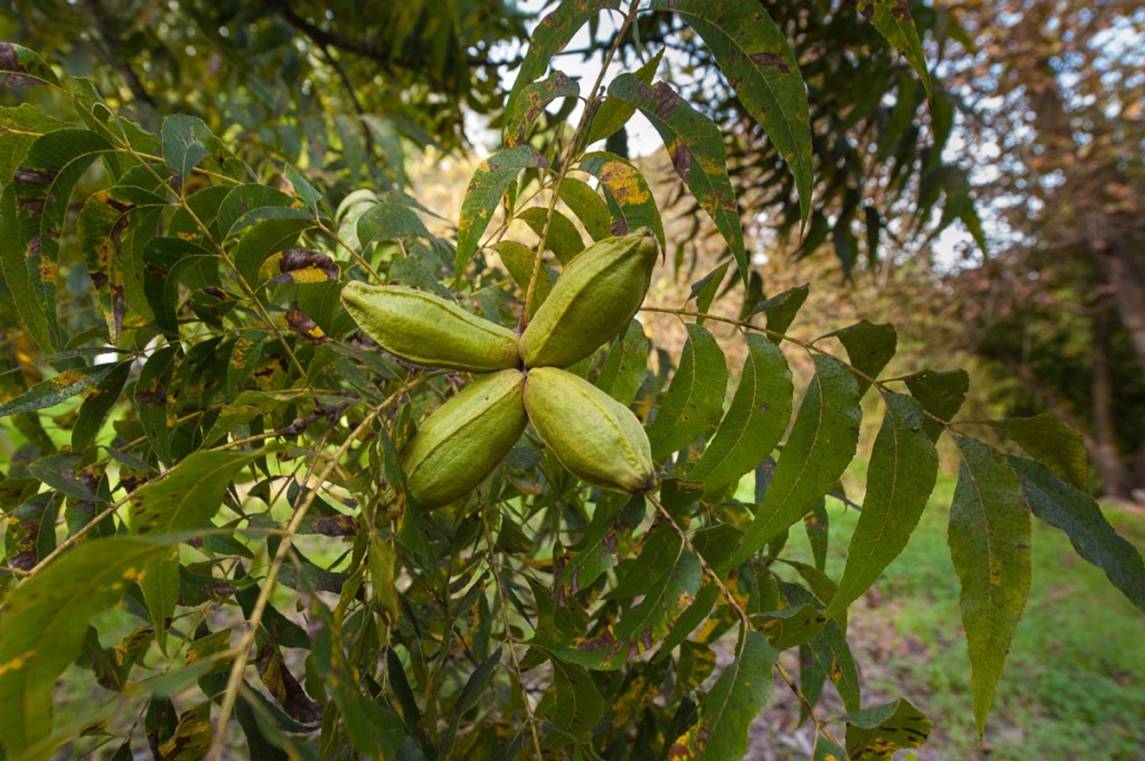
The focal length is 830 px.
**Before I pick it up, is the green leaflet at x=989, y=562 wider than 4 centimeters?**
No

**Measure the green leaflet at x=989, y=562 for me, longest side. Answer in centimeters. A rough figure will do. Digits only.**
10

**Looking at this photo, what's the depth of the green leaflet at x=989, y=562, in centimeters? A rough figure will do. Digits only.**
29

